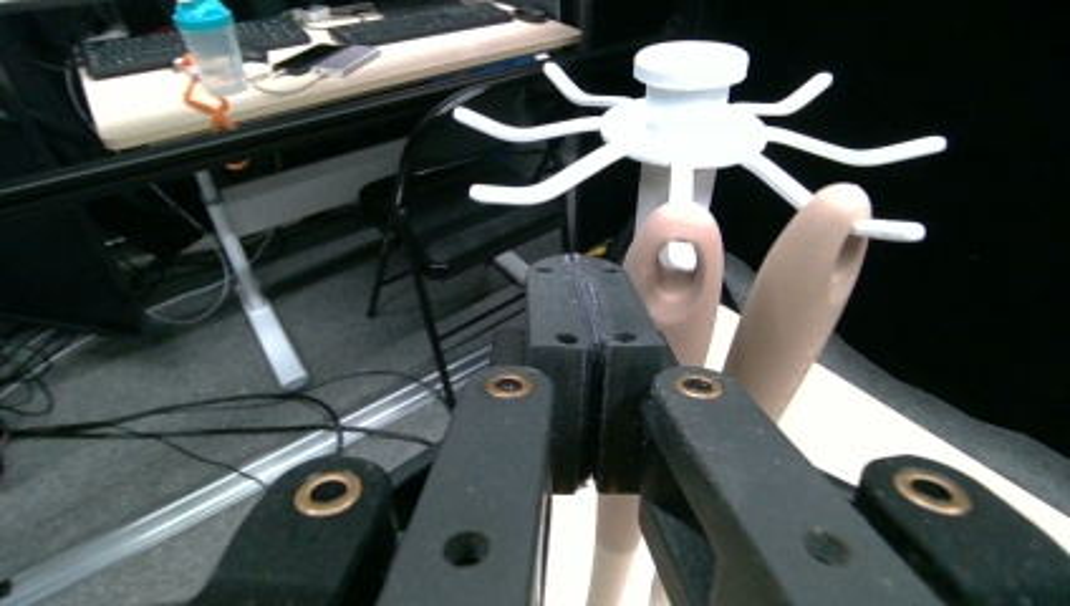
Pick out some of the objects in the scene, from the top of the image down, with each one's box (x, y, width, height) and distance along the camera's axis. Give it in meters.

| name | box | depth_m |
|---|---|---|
| clear shaker bottle | [174, 0, 73, 96] | 0.962 |
| black keyboard | [76, 15, 234, 63] | 1.139 |
| smartphone | [273, 43, 70, 33] | 1.130 |
| smartphone | [313, 45, 68, 33] | 1.132 |

